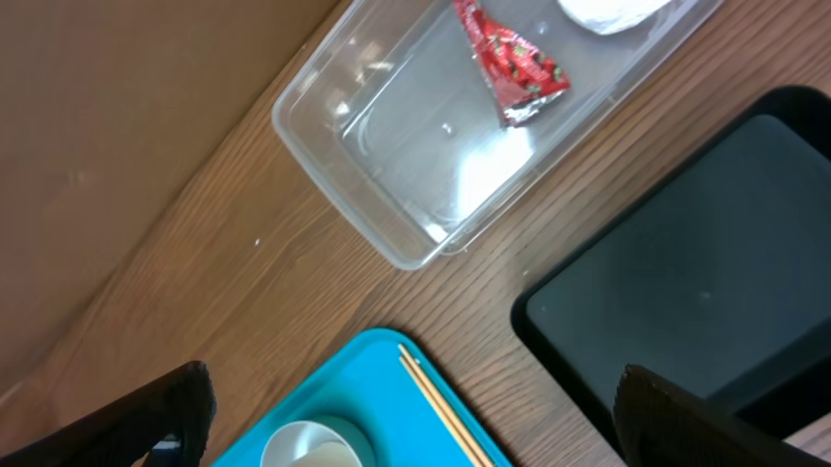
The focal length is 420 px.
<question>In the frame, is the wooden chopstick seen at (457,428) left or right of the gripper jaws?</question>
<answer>Right</answer>
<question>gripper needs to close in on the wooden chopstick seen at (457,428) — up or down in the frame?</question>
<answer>Down</answer>
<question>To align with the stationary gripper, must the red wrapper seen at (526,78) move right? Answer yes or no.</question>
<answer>No</answer>
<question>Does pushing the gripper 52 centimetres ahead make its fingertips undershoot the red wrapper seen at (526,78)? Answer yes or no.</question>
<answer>No</answer>
